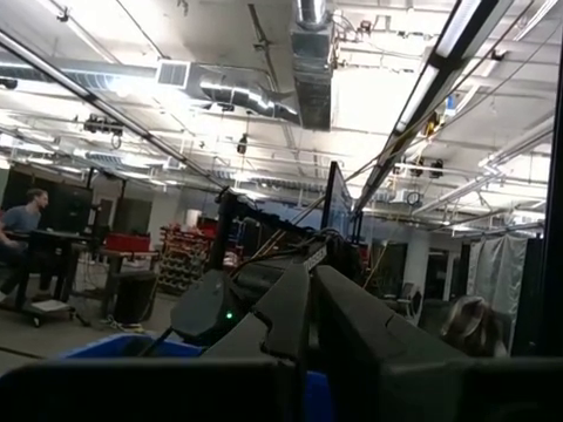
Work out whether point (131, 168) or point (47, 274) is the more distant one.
Point (131, 168)

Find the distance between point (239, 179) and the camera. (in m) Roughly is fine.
4.7 m

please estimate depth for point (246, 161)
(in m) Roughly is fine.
4.7 m

